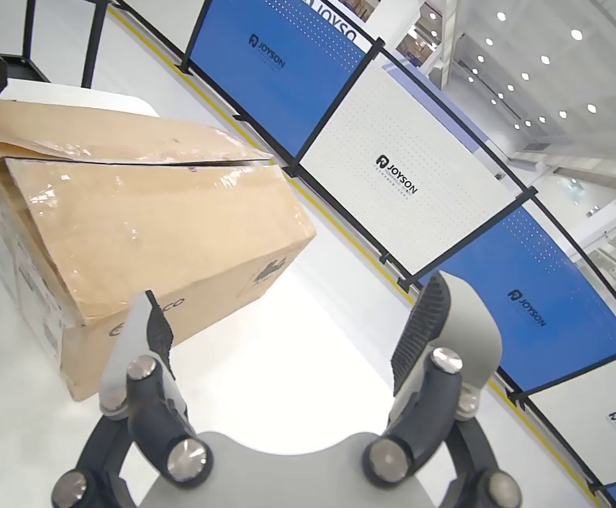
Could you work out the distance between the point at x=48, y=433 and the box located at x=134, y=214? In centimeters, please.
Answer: Roughly 21.4 cm.
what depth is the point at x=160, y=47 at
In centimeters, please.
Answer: I'd say 234.6 cm.
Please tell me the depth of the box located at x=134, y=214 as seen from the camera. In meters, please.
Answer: About 0.225 m from the camera.
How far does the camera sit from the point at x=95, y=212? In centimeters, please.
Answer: 20.5 cm from the camera.
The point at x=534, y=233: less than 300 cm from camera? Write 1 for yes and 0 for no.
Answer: 1
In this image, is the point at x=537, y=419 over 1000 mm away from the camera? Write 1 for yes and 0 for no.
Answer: 1
